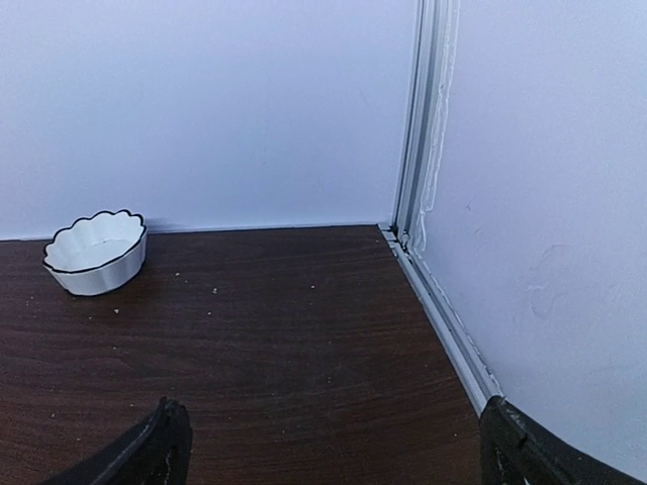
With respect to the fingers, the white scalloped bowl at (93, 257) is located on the left.
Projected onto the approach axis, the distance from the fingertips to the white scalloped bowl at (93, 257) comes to 27 cm.
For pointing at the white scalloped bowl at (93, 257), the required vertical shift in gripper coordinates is down.
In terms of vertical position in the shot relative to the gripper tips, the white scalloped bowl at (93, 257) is further up.
